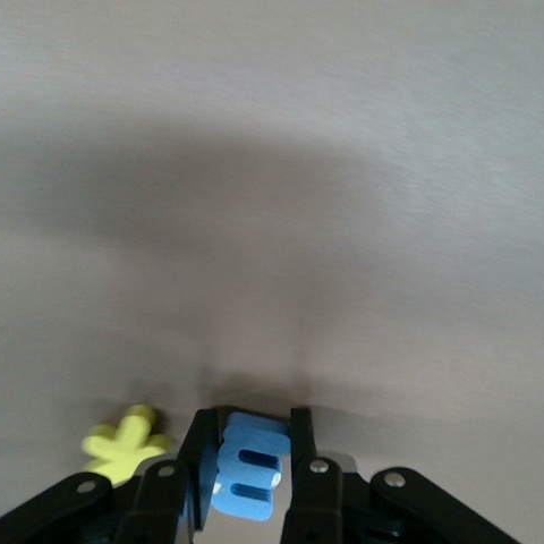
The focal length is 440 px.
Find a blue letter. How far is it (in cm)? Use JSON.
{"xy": [247, 469], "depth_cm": 15.0}
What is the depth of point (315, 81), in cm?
13.2
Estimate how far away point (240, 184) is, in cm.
14.0
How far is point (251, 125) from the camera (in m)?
0.136
